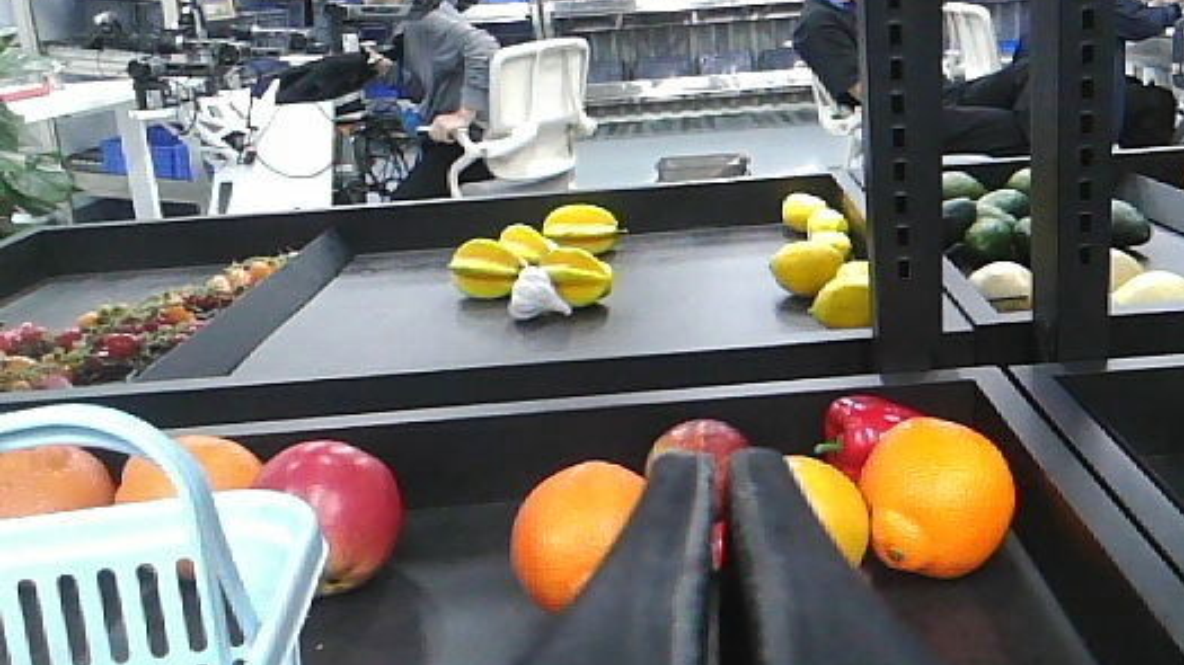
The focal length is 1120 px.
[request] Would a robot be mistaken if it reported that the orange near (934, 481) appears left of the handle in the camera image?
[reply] yes
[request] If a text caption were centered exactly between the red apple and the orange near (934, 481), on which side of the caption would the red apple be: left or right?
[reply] left
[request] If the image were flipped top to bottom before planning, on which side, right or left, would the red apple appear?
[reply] left
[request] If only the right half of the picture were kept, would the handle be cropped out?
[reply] yes
